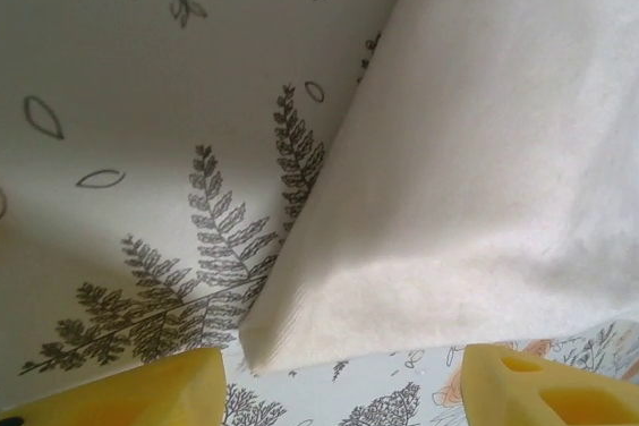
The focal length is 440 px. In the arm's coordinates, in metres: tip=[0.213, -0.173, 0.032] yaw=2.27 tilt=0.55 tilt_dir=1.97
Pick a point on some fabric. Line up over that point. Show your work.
Fabric: at (504, 192)
Where the gripper would land: (323, 334)
Offset right in the picture ≈ 0.049 m
Offset up in the picture ≈ 0.023 m
Picture right, in the arm's axes = (cos(yaw), sin(yaw)) = (cos(2.27), sin(2.27)) = (-0.644, 0.765)
Picture up, in the arm's axes = (-sin(yaw), cos(yaw)) = (-0.765, -0.644)
Move = offset right * picture right + offset up * picture up = 0.049 * (-0.644, 0.765) + 0.023 * (-0.765, -0.644) = (-0.049, 0.023) m
Goal = tip + move = (0.213, -0.173) + (-0.049, 0.023) = (0.164, -0.150) m
Distance to move = sqrt((-0.049)^2 + 0.023^2) = 0.054 m
Lined up before the move (within 0.02 m)? 0.054 >= 0.02, so no
